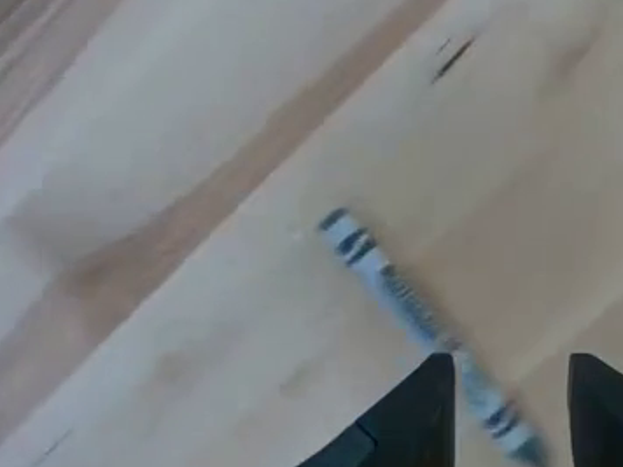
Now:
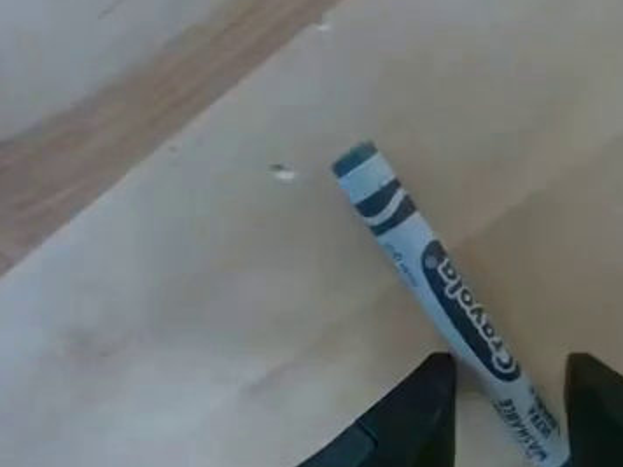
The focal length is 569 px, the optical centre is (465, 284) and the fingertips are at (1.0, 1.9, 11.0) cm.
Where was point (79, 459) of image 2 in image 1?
[170, 455]
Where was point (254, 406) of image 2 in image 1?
[286, 401]
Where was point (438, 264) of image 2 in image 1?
[391, 280]
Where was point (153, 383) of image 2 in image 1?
[216, 390]
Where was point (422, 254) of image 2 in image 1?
[380, 274]
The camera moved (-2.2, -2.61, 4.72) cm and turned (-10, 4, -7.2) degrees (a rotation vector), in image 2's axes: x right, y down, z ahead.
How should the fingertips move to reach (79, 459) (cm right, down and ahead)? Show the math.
Match in image 1: (170, 455)
Lens distortion: small
With the camera's turn undone = (170, 455) rotated by (10, -4, 7.2) degrees = (115, 315)
Disparity in y = 315 - 459 = -144 px
Pixels from centre = 315 - 284 = 31 px
Depth = (focal length * move down - pixels from centre * move ahead) / disparity = (569 * (-2.61) - 31 * 4.72) / (-144) = (-1485.09 - 146.32) / (-144) = -1631.41 / (-144) = 11.3 cm
Right of the camera = (x - centre x) * depth / focal length = (79 - 465) * 11.3 / 569 = -7.7 cm
Down from the camera = (y - centre y) * depth / focal length = (459 - 284) * 11.3 / 569 = 3.5 cm
From the fingertips = (right, down, depth) - fingertips = (-7.7, 3.5, 11.3) - (1.0, 1.9, 11.0) = (-8.7, 1.6, 0.3) cm
Is that point where the fingertips would close? no
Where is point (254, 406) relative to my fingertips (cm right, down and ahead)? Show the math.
Match in image 1: (286, 401)
Lens distortion: small
With the camera's turn undone = (286, 401) rotated by (10, -4, 7.2) degrees = (238, 276)
Disparity in y = 276 - 406 = -130 px
Pixels from centre = 276 - 284 = -8 px
Depth = (focal length * move down - pixels from centre * move ahead) / disparity = (569 * (-2.61) - (-8) * 4.72) / (-130) = (-1485.09 - (-37.76)) / (-130) = -1447.33 / (-130) = 11.1 cm
Right of the camera = (x - centre x) * depth / focal length = (254 - 465) * 11.1 / 569 = -4.1 cm
Down from the camera = (y - centre y) * depth / focal length = (406 - 284) * 11.1 / 569 = 2.4 cm
From the fingertips = (right, down, depth) - fingertips = (-4.1, 2.4, 11.1) - (1.0, 1.9, 11.0) = (-5.1, 0.5, 0.1) cm
Is that point where the fingertips would close? no
